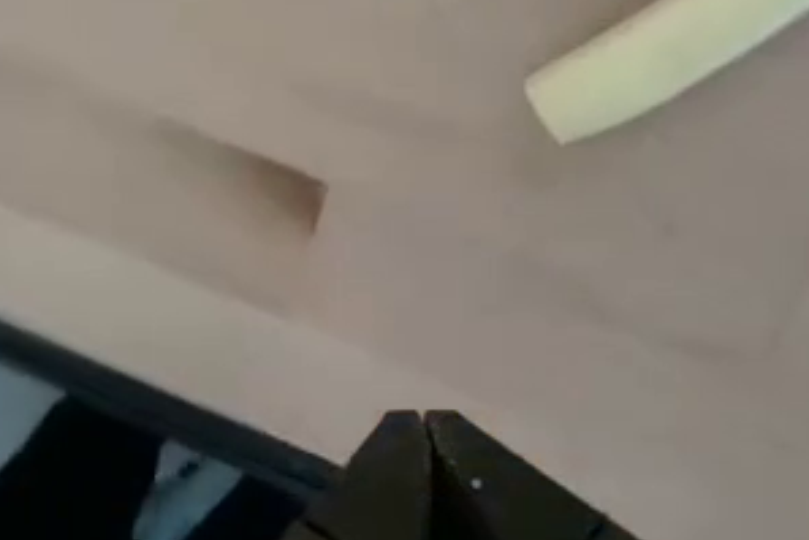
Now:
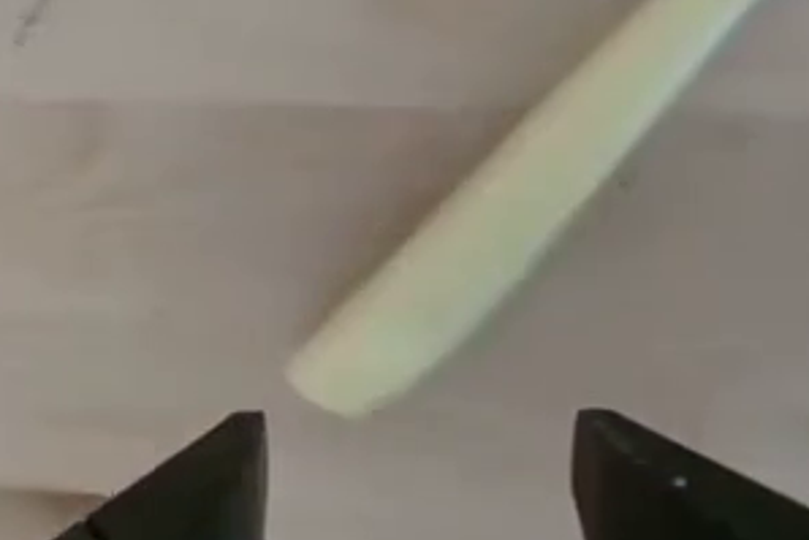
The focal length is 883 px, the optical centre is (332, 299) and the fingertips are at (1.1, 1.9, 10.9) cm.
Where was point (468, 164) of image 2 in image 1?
out of view
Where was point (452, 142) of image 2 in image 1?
out of view
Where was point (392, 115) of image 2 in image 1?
out of view
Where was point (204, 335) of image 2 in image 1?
[459, 42]
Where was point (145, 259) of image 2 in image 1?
out of view
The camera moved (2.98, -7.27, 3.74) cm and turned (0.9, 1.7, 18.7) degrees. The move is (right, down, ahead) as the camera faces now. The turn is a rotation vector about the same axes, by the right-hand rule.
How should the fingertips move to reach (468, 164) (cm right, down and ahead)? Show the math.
Same point in image 1: out of view, so can't triangulate
Depth by eye ~ 15.4 cm
Right of the camera = (x - centre x) * depth / focal length = (468 - 332) * 15.4 / 883 = 2.4 cm
Down from the camera = (y - centre y) * depth / focal length = (164 - 299) * 15.4 / 883 = -2.4 cm
From the fingertips = (right, down, depth) - fingertips = (2.4, -2.4, 15.4) - (1.1, 1.9, 10.9) = (1.3, -4.3, 4.5) cm
Between the fingers? no
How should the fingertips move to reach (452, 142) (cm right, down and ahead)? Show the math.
Same point in image 1: out of view, so can't triangulate
Depth by eye ~ 15.3 cm
Right of the camera = (x - centre x) * depth / focal length = (452 - 332) * 15.3 / 883 = 2.1 cm
Down from the camera = (y - centre y) * depth / focal length = (142 - 299) * 15.3 / 883 = -2.7 cm
From the fingertips = (right, down, depth) - fingertips = (2.1, -2.7, 15.3) - (1.1, 1.9, 10.9) = (1.0, -4.6, 4.4) cm
Between the fingers? no
